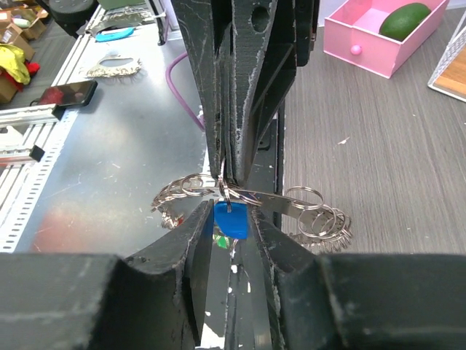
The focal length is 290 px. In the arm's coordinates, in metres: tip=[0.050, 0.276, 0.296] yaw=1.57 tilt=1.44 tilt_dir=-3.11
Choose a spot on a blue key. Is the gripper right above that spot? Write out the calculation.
Blue key: pixel (231, 222)
Spot straight below the gripper: (229, 209)
Offset right in the picture ≈ 0.000 m
Offset up in the picture ≈ -0.003 m
Picture right, in the arm's axes = (cos(yaw), sin(yaw)) = (cos(1.57), sin(1.57)) = (0.001, 1.000)
Picture up, in the arm's axes = (-sin(yaw), cos(yaw)) = (-1.000, 0.001)
Move = offset right × picture right + offset up × picture up = 0.000 × (0.001, 1.000) + (-0.003) × (-1.000, 0.001) = (0.003, 0.000) m
New position = tip + move = (0.050, 0.276) + (0.003, 0.000) = (0.053, 0.276) m
Length of the move = √(0.003² + 0.000²) = 0.003 m
Lined up (within 0.02 m)? 0.003 < 0.02, so yes
